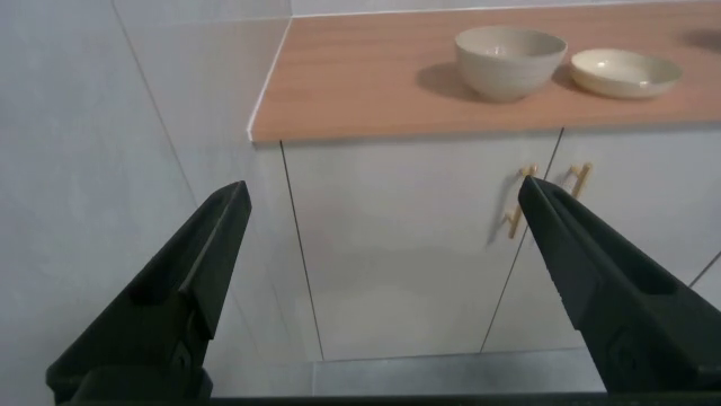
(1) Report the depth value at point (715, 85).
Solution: 53.5 cm.
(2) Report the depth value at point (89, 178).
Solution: 16.8 cm.
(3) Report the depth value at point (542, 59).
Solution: 43.6 cm.
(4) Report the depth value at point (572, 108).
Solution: 47.5 cm.
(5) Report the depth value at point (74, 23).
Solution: 15.9 cm.
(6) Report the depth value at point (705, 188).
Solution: 58.7 cm.
